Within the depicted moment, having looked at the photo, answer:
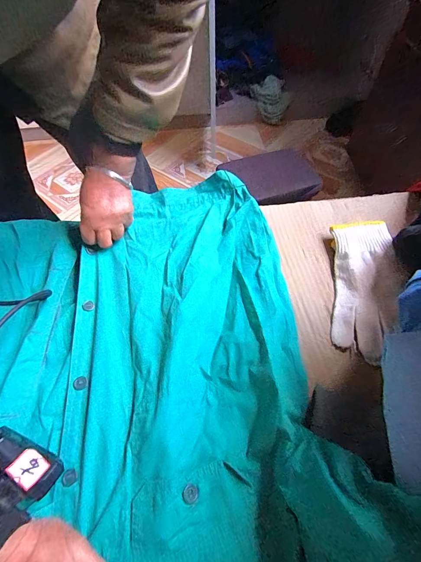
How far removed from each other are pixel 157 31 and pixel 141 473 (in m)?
0.423

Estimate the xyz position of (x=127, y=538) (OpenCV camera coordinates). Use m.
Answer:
(-0.074, 0.231, 0.262)

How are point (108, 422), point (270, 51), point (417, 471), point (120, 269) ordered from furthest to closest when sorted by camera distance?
point (270, 51), point (120, 269), point (108, 422), point (417, 471)

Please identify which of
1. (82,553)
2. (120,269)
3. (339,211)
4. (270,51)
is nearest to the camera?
(82,553)

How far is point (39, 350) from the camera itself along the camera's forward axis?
0.353 m

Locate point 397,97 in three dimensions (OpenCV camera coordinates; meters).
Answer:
(0.644, -0.632, 1.006)

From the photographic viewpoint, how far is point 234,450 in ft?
0.972

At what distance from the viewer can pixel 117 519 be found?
27.0 centimetres

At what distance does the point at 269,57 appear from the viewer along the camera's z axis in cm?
146.4

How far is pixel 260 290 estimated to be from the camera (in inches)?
14.79

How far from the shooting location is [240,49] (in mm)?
1481

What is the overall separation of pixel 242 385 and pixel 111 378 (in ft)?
0.494

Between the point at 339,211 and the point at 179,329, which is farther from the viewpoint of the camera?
the point at 339,211

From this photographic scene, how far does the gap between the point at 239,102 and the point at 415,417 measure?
5.568 feet

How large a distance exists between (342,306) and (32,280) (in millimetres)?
430

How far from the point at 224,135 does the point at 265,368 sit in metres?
1.550

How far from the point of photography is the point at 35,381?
0.338 meters

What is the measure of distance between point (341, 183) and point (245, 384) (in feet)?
4.336

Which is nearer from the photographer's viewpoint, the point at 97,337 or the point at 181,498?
the point at 181,498

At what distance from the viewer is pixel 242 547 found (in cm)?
26.1

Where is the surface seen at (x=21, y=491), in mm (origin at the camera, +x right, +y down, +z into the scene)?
(-166, 185, 257)

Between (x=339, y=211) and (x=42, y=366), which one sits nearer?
(x=42, y=366)

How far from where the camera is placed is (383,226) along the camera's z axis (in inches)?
17.21
